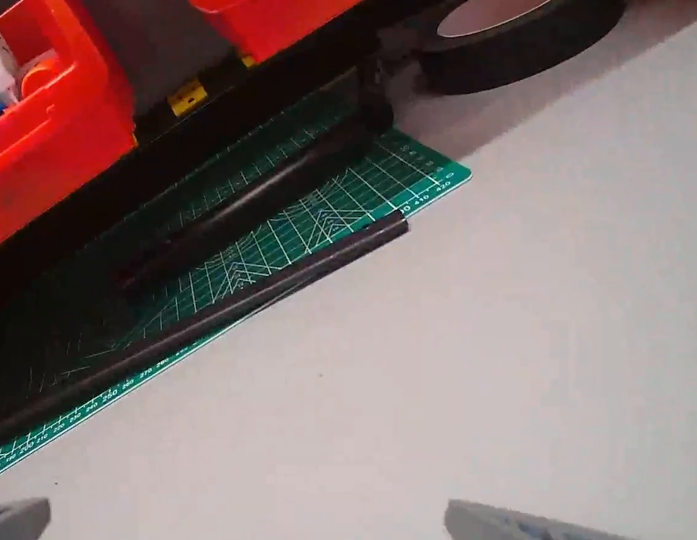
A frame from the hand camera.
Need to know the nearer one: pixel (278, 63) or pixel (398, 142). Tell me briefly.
Pixel (398, 142), I think.
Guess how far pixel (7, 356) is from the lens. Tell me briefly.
The camera is 0.351 metres from pixel (7, 356).
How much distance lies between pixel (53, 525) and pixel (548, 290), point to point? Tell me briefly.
Around 0.189 metres, point to point.
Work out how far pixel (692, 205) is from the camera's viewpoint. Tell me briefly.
Roughly 0.182 metres from the viewpoint.
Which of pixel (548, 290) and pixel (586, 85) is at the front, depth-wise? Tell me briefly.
The closer one is pixel (548, 290).
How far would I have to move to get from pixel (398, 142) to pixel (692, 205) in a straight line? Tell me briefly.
Estimated: 0.156 metres.
